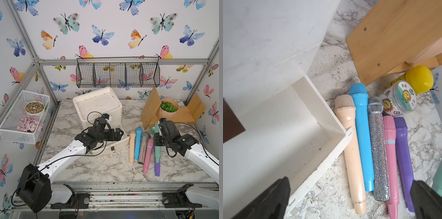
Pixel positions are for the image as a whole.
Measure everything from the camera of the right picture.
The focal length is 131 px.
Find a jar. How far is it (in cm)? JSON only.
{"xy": [400, 99], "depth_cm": 31.6}
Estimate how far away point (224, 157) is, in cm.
19.5
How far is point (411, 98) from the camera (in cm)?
34.3
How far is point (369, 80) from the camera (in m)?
0.346
